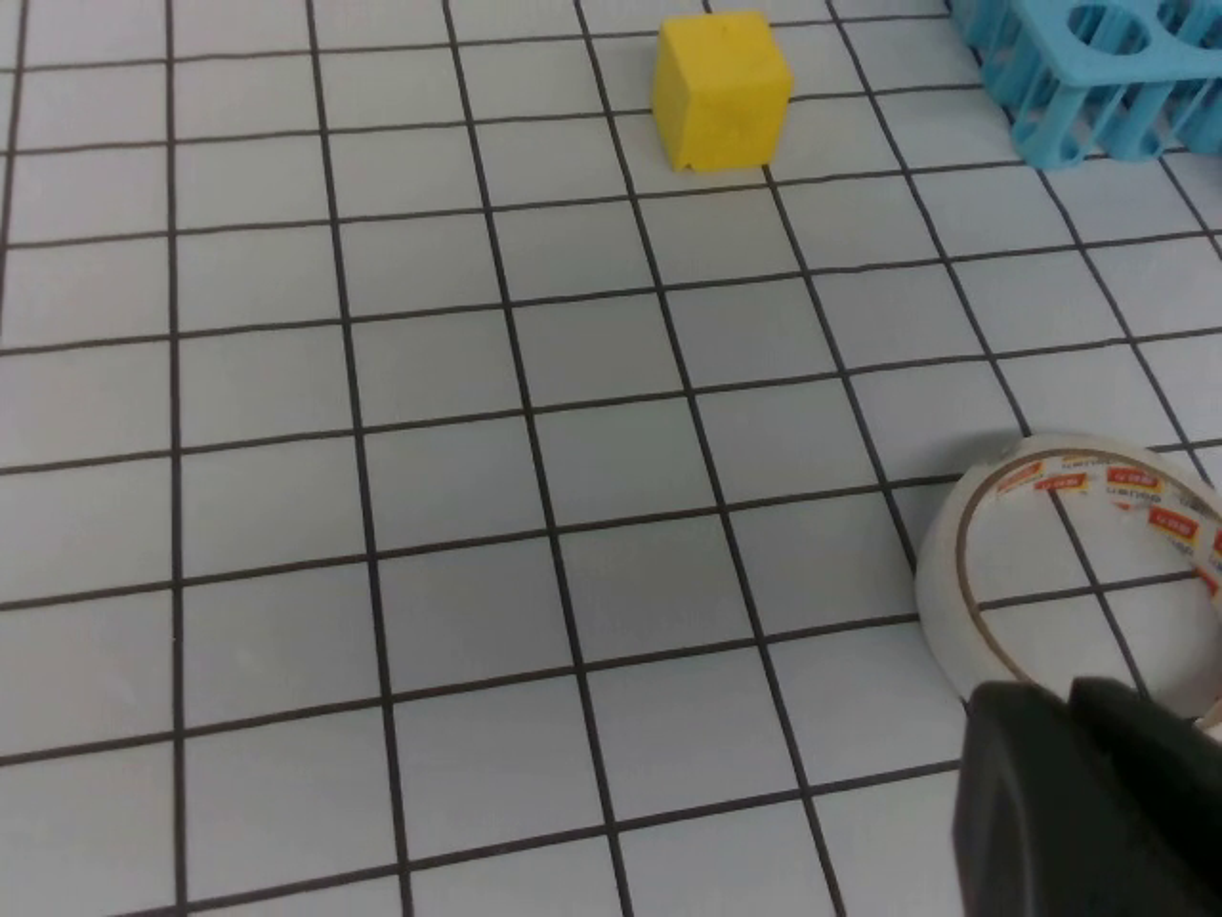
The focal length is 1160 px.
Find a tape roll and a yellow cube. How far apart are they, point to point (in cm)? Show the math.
Tape roll: pixel (1138, 482), depth ≈ 35.6 cm
Yellow cube: pixel (722, 81), depth ≈ 40.2 cm
Offset across the image ≈ 18.4 cm
Depth offset = 40.2 − 35.6 = 4.6 cm
Straight-line distance = √(offset across the image² + depth offset²) = √(18.4² + 4.6²) = 19.0 cm
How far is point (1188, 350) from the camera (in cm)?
40.5
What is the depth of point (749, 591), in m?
0.334
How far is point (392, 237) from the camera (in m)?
0.397
